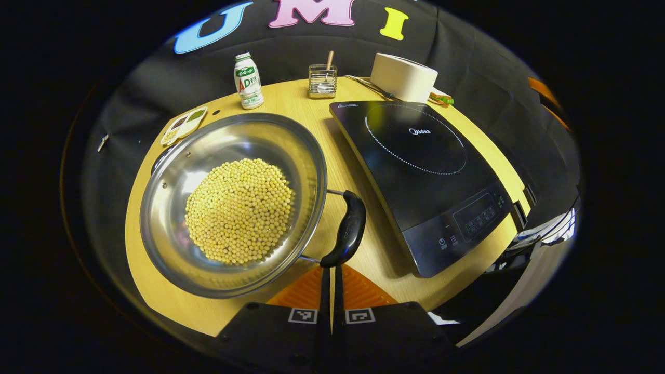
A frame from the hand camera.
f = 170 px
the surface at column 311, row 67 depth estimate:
14 inches
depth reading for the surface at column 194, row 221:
7 inches
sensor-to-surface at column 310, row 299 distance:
3 inches
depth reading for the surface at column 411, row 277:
7 inches
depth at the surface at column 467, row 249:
6 inches
